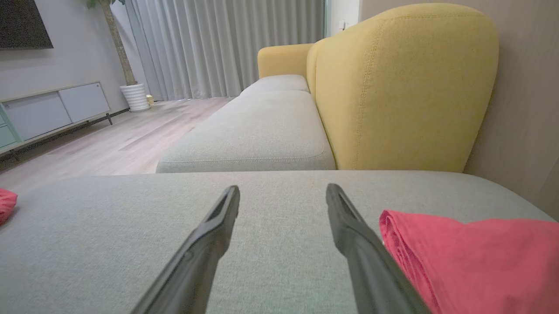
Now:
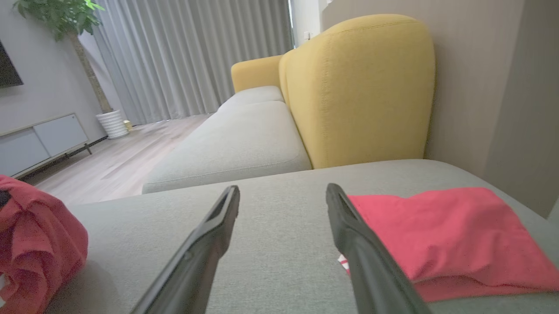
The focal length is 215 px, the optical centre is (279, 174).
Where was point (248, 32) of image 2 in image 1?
[279, 16]
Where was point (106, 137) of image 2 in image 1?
[128, 109]
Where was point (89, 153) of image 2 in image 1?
[110, 123]
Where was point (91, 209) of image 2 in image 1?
[102, 184]
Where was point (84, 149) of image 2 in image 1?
[105, 119]
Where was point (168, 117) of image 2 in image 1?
[190, 96]
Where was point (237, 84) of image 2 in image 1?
[262, 69]
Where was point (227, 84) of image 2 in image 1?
[252, 69]
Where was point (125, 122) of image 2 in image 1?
[148, 96]
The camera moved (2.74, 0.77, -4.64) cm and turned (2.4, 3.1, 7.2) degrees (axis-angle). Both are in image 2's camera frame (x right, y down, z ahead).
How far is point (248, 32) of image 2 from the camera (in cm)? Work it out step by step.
Match in image 1: (279, 16)
Lens distortion: small
Corrected for the turn = (279, 16) rotated by (-2.4, -3.1, -7.2) degrees = (249, 31)
Shift in x = 249 - 248 = 1 px, too small to triangulate
Depth by eye ≈ 328.9 cm
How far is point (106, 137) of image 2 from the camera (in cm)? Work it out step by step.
Match in image 1: (128, 109)
Lens distortion: small
Corrected for the turn = (128, 109) rotated by (-2.4, -3.1, -7.2) degrees = (105, 137)
Shift in x = 105 - 106 = -1 px, too small to triangulate
Depth by eye ≈ 316.5 cm
